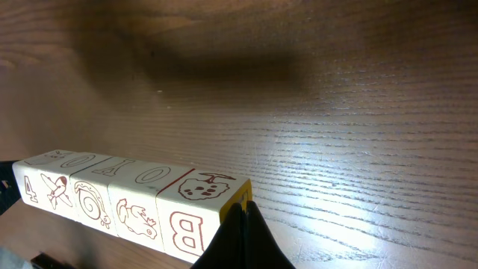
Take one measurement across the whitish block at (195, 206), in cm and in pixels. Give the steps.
Actual size ≈ 4.1 cm
Opposite edges: (163, 241), (225, 175)
Size in pixels = sqrt((225 - 163)^2 + (241 - 175)^2) = 91 px
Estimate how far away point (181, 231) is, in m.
0.102
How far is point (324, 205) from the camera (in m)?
0.180
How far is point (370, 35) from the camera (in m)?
0.139
